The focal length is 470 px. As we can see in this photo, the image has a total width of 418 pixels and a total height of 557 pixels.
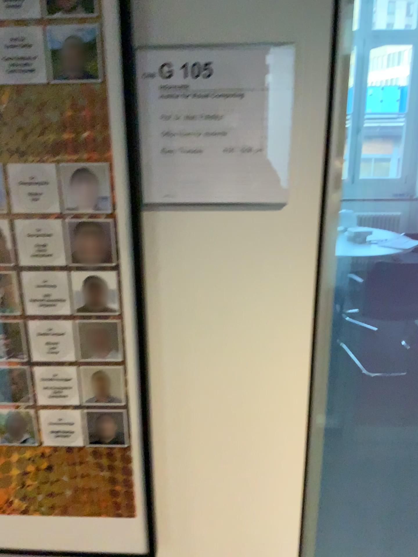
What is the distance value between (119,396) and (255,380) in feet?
0.73

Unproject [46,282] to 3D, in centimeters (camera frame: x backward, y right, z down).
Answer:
(-72, -25, 2)

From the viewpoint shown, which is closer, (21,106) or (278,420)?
(21,106)

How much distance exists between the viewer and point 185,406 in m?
0.79

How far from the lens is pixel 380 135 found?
2109 millimetres

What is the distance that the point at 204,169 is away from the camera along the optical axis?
2.21 feet

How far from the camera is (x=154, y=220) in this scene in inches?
27.8

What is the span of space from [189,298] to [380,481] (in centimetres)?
200

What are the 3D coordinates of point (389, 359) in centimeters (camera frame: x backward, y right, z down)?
(-344, 134, 64)

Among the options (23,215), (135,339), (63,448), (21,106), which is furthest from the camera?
(63,448)

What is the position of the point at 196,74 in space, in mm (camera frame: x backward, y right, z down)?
(-636, -17, -271)

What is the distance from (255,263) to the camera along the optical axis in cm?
72

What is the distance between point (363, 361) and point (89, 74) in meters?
3.22

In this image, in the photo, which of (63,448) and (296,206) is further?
(63,448)

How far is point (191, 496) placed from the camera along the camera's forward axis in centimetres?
85

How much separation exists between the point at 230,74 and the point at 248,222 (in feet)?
0.68

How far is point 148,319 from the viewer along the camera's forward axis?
754 millimetres

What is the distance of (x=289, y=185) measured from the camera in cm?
68

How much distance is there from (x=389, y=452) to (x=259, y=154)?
2.29 meters

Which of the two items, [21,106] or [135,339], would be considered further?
[135,339]

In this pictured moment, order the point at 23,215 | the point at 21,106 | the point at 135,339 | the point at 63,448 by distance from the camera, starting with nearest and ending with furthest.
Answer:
the point at 21,106, the point at 23,215, the point at 135,339, the point at 63,448

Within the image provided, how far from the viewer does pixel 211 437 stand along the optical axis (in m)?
0.81

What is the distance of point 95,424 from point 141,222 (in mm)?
351
